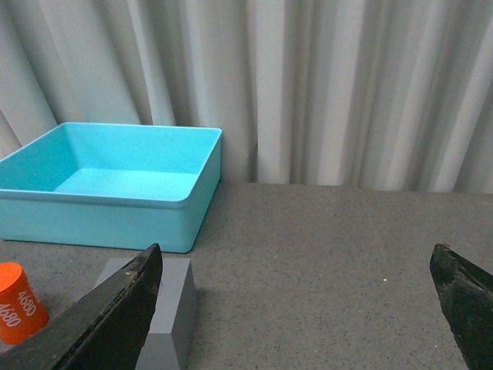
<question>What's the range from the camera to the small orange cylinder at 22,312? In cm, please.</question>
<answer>34.4 centimetres</answer>
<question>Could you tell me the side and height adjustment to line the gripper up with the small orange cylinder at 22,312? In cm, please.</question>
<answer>26.5 centimetres to the left, 22.6 centimetres down</answer>
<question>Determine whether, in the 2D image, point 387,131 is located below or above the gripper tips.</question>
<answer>above</answer>
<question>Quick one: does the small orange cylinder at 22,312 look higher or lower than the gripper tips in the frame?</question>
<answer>lower</answer>
